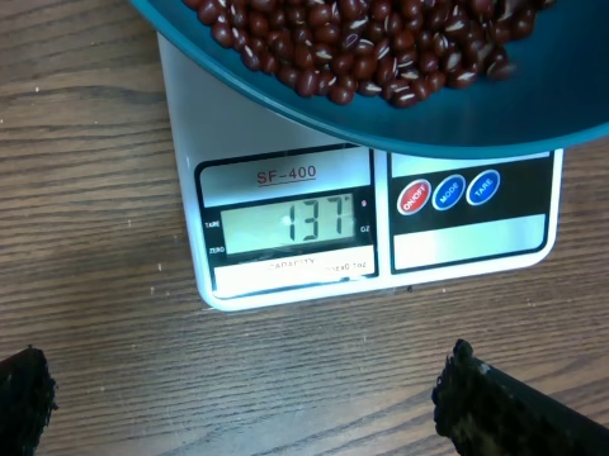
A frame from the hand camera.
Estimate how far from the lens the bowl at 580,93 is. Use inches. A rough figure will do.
4 in, roughly.

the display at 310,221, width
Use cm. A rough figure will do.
My estimate is 2 cm.

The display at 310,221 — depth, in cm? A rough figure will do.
Depth: 16 cm.

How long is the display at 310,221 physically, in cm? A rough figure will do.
About 5 cm, I think.

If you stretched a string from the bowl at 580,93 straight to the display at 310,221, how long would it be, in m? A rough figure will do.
roughly 0.09 m

